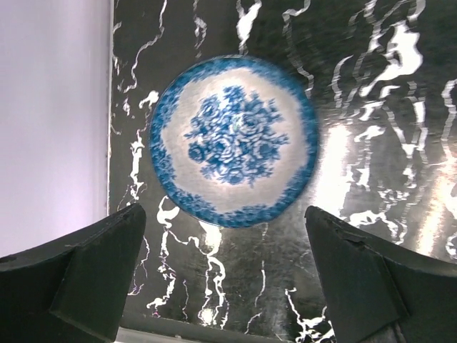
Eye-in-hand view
estimated width of the blue-flowered bowl: 114 millimeters
the counter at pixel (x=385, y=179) depth: 241 millimeters
range to the blue-flowered bowl: 230 millimeters
Distance (the blue-flowered bowl at pixel (x=235, y=139), the counter): 136 millimeters
